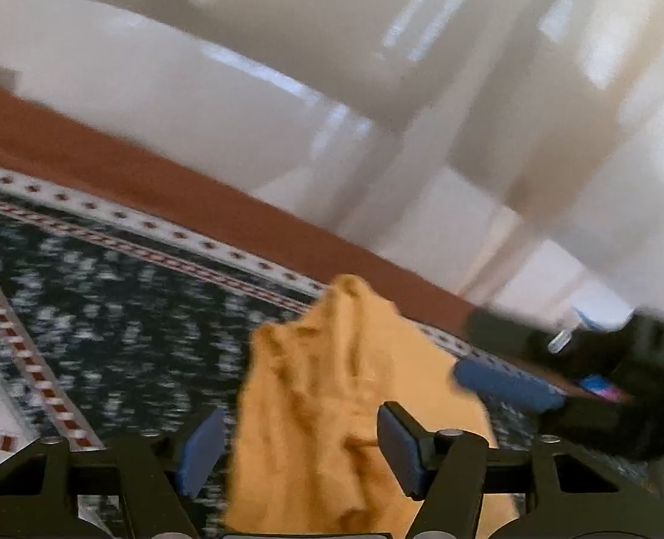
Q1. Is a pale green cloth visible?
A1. No

Q2. What depth does the camera see the spot at pixel column 332, row 188 at in inches?
A2. 17.0

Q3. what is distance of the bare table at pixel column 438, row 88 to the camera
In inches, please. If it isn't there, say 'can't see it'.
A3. can't see it

Q4. i need the depth for the spot at pixel column 418, row 234
In inches, please.
A4. 18.6

Q5. Locate the rug with one point. If it isn't there, say 'can't see it'.
A5. column 75, row 307

